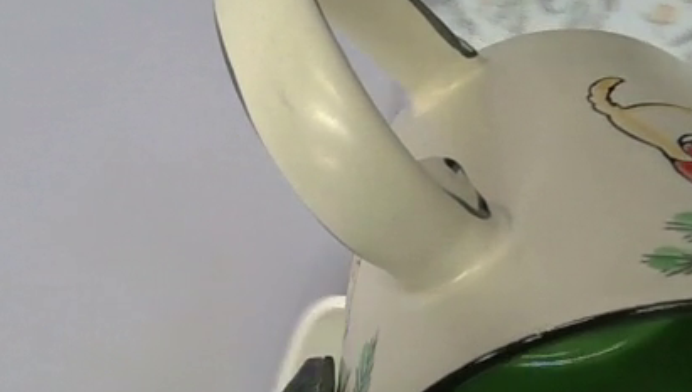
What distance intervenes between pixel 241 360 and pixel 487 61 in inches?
17.81

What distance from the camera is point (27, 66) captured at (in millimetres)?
411

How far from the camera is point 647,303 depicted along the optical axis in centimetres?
8.0

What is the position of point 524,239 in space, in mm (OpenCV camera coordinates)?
(24, 6, 97)

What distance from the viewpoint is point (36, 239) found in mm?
441

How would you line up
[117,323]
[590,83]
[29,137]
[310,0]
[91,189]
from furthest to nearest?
[117,323], [91,189], [29,137], [590,83], [310,0]

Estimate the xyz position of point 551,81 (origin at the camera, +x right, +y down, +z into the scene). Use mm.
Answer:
(37, -21, 134)

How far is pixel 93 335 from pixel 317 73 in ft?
1.44

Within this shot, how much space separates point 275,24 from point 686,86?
0.08m

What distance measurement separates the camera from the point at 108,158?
0.45 metres

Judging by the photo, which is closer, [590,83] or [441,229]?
[441,229]

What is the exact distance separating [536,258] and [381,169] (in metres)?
0.02

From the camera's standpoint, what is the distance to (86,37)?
42.4 centimetres

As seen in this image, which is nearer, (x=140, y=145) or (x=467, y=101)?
(x=467, y=101)

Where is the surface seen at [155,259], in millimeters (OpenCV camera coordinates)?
(-129, 44, 492)

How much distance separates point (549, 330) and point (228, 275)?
0.46m

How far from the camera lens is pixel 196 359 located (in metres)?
0.54

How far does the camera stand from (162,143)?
471 millimetres

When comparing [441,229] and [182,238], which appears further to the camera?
[182,238]

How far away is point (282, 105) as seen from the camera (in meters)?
0.09

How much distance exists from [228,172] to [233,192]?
0.052 ft

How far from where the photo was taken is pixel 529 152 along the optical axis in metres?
0.12

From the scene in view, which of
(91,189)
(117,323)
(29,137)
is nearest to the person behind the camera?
(29,137)
